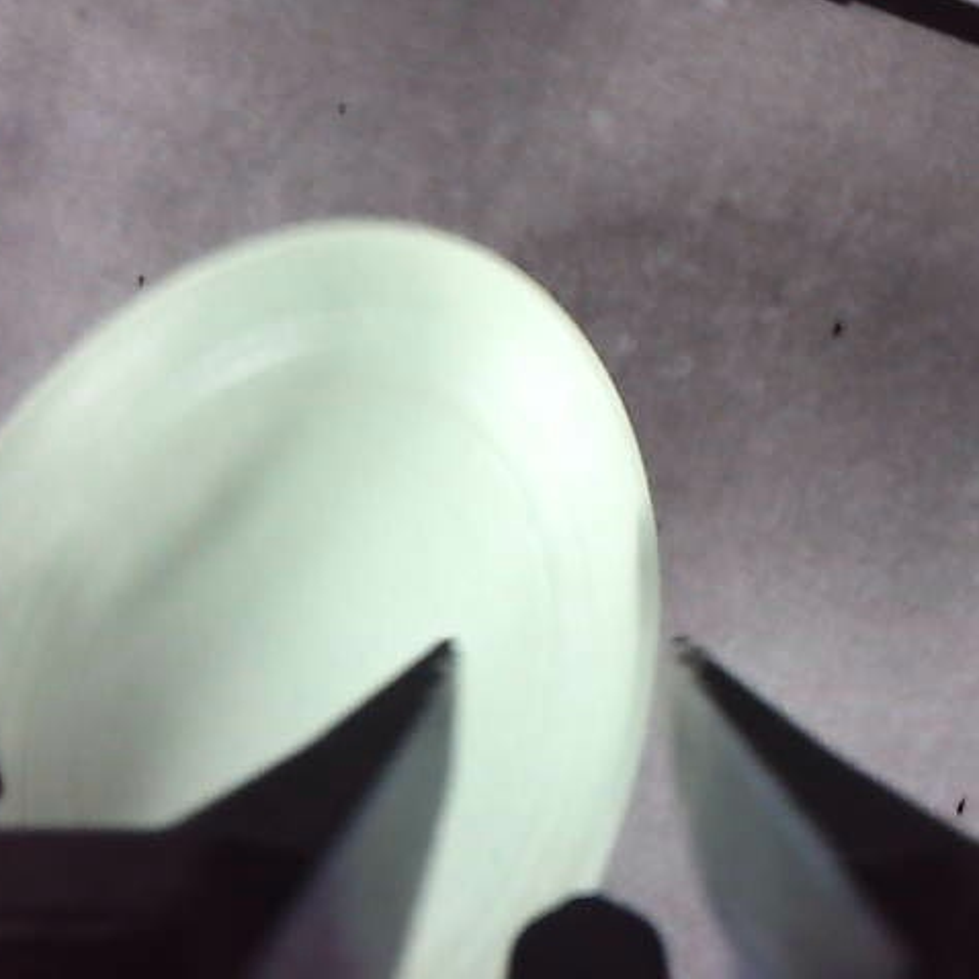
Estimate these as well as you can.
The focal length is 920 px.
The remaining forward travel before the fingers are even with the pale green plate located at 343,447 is 11 centimetres.
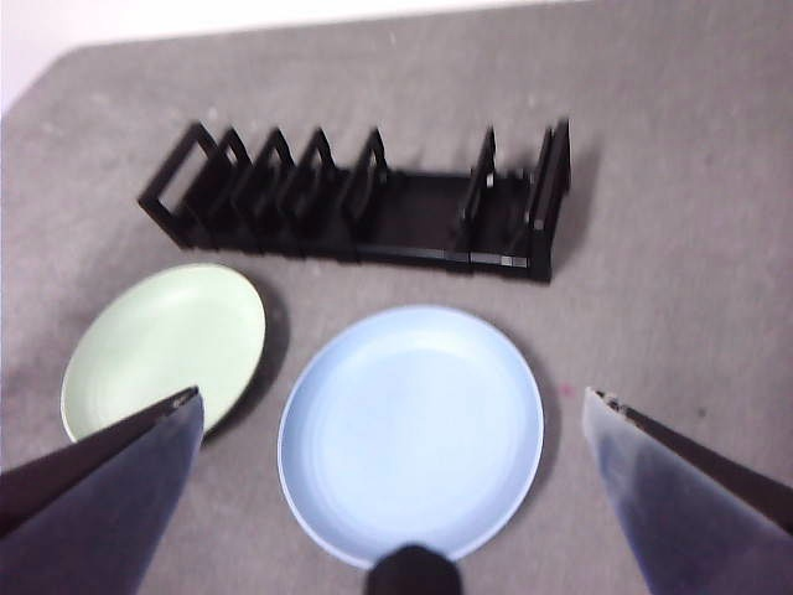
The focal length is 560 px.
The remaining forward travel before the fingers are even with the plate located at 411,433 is 25 centimetres.
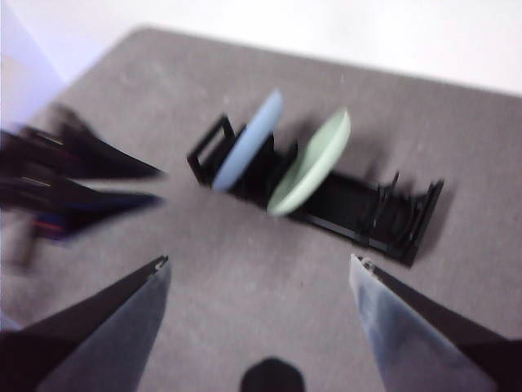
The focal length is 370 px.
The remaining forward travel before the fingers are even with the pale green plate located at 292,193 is 35 centimetres.
